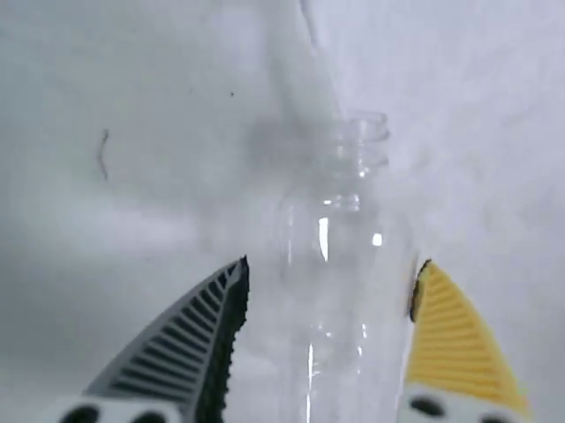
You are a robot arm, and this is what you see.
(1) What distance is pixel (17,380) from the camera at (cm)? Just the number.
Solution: 16.0
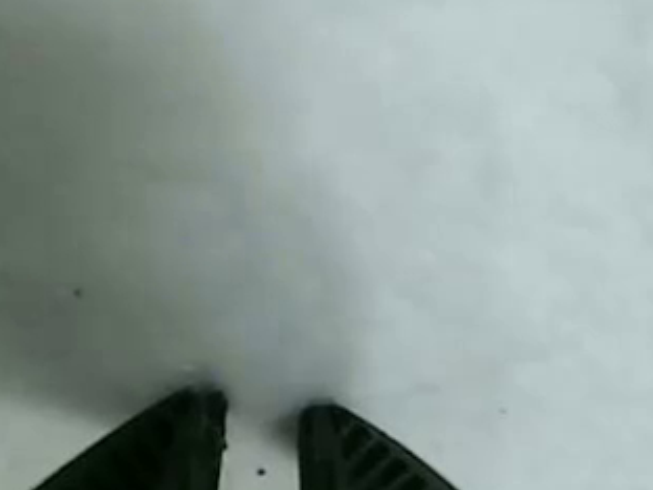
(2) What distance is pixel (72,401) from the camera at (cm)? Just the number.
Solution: 13.5
